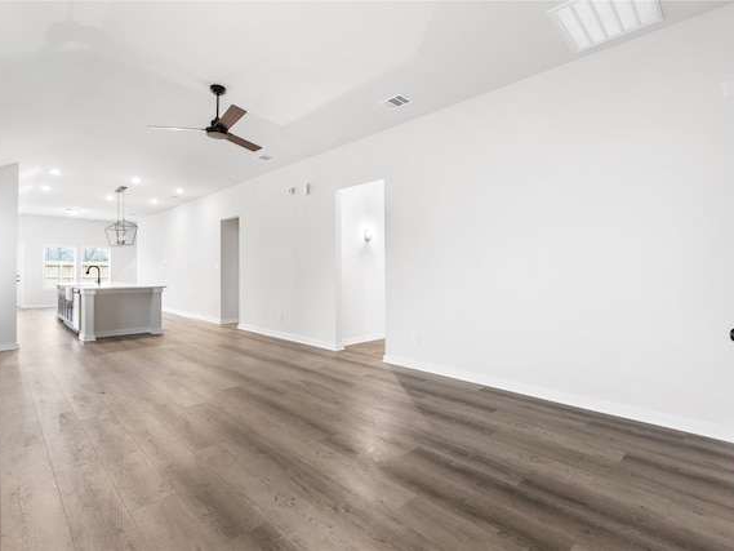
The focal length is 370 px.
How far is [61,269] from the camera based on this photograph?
1106cm

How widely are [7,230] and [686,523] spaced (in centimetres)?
752

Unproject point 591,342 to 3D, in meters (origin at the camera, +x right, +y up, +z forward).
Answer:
(1.80, -0.54, 3.06)

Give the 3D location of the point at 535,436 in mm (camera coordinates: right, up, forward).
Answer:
(1138, -1091, 2556)

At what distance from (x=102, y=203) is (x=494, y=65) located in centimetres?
935

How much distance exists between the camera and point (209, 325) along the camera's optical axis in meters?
7.46

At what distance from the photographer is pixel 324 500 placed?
1.82 metres

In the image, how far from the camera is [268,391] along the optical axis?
135 inches

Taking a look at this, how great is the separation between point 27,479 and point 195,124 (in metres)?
3.58

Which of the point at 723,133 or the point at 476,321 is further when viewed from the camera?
the point at 476,321

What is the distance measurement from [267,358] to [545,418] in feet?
10.6

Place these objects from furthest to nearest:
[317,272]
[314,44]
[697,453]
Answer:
[317,272] > [314,44] > [697,453]

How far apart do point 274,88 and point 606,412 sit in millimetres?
3948

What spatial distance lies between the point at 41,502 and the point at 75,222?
1244 centimetres

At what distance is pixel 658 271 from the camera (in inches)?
110

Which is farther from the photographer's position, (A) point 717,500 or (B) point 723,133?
(B) point 723,133

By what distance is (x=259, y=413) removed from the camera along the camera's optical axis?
114 inches

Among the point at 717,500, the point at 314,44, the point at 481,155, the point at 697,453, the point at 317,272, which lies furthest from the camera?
the point at 317,272

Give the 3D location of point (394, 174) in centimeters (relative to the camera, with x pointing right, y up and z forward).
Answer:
(31, 120, 442)

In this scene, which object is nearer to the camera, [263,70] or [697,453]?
[697,453]

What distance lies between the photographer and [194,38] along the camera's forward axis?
2.63 meters

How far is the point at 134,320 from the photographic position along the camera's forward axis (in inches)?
256

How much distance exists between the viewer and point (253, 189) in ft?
21.8
